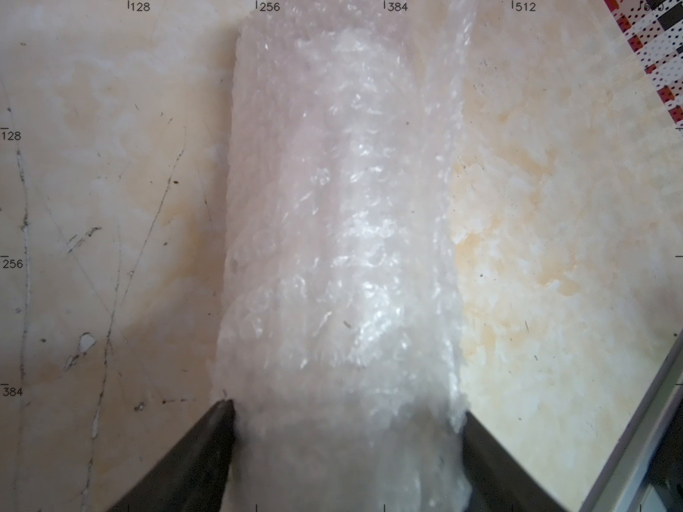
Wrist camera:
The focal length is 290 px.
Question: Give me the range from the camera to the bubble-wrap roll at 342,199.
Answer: 8.7 cm

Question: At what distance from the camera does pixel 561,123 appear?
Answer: 29.0 cm

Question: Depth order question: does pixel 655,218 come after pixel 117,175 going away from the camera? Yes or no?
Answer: yes

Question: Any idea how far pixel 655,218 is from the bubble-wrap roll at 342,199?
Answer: 40.6 cm

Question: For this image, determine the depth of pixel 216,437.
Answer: 8.1 cm

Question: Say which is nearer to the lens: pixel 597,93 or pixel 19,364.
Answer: pixel 19,364

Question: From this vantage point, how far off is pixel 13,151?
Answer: 12.8 cm

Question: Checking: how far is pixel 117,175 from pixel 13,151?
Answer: 4.2 cm

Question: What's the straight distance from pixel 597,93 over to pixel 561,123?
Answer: 9.4 cm

